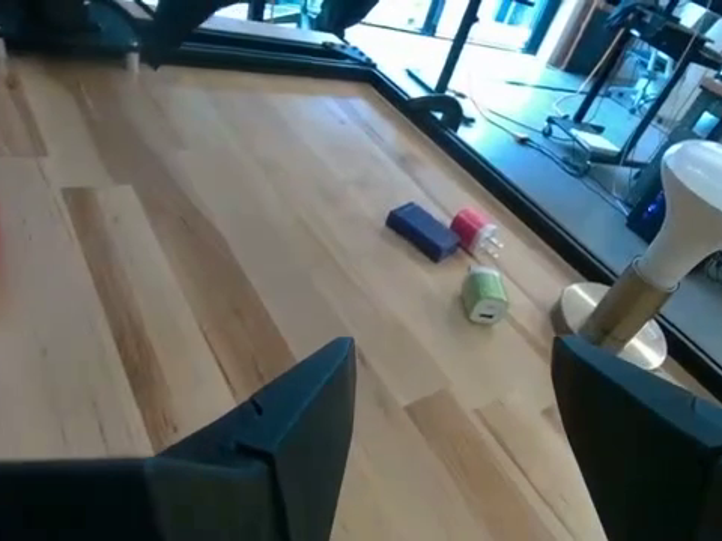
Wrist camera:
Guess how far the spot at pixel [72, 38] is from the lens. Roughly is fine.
Approximately 50 centimetres.
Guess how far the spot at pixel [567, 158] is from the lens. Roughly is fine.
Approximately 325 centimetres.
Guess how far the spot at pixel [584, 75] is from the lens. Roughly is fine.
Approximately 444 centimetres.
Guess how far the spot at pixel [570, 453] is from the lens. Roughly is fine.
Approximately 31 centimetres.
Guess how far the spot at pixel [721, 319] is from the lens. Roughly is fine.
Approximately 220 centimetres.
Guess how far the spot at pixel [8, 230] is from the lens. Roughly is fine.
Approximately 32 centimetres.
